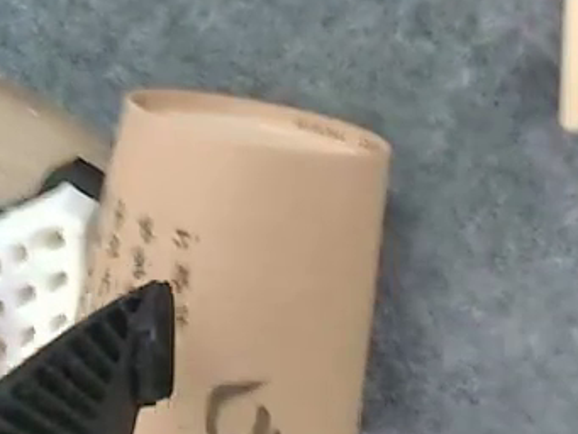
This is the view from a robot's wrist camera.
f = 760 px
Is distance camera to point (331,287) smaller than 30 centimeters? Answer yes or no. Yes.
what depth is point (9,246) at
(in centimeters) 17.1 centimeters.
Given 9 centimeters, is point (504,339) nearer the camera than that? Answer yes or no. No.
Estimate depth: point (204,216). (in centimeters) 12.9 centimeters.
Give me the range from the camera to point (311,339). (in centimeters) 13.9 centimeters.
